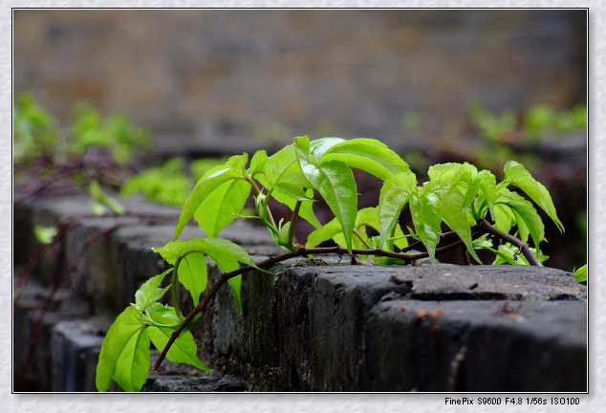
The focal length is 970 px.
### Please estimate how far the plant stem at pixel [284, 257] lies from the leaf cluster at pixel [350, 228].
10 cm

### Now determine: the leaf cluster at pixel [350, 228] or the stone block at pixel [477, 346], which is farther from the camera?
The leaf cluster

